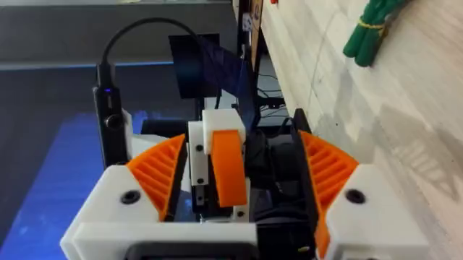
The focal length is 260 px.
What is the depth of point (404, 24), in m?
0.23
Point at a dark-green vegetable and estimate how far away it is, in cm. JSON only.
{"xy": [369, 32], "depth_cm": 25.3}
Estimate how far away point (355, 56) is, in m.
0.28
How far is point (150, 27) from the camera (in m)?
3.10
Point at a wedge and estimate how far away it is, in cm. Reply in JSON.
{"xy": [228, 170], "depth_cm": 22.2}
